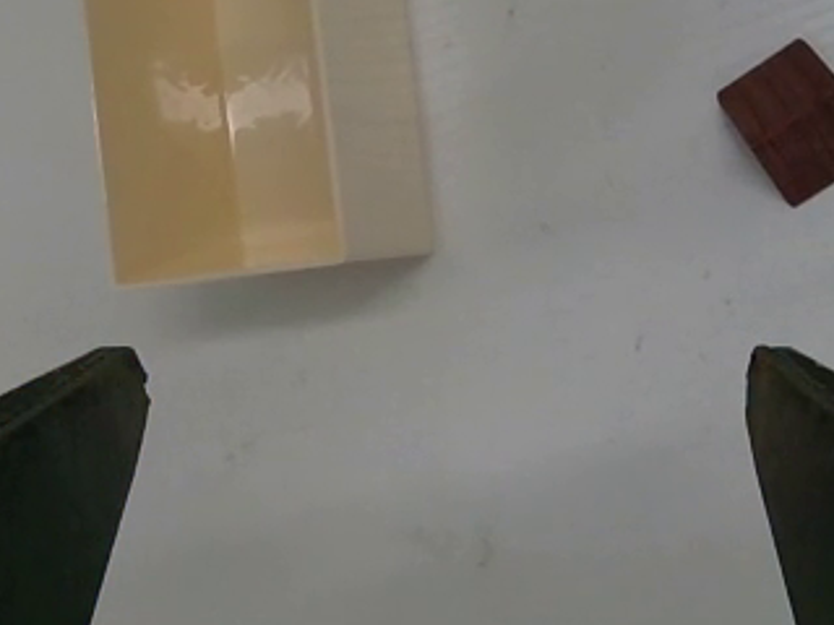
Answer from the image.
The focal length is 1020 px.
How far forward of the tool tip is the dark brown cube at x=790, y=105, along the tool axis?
about 12.7 cm
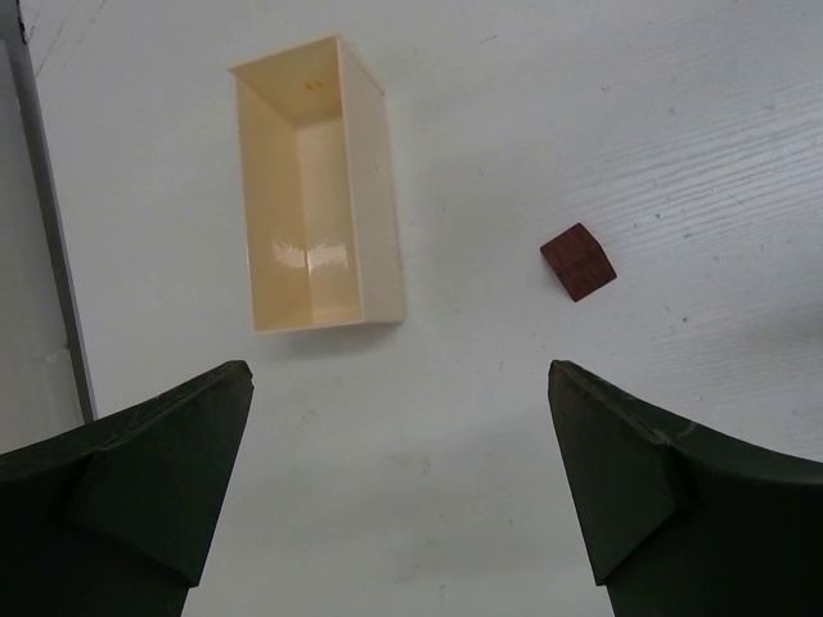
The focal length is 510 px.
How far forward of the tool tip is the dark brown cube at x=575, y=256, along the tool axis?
about 13.0 cm
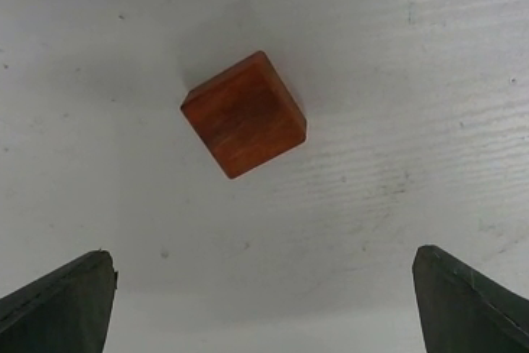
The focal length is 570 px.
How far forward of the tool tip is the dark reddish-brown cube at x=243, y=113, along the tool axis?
about 5.0 cm
